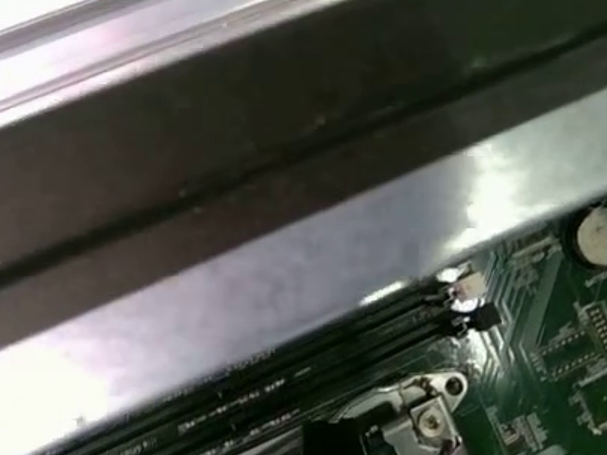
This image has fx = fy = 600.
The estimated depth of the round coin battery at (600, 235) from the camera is 19.6 cm.
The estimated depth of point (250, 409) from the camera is 18.1 cm.
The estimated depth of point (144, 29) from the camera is 20.2 cm.
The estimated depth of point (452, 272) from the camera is 18.1 cm.
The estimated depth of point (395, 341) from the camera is 18.7 cm.
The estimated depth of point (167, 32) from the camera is 20.4 cm.
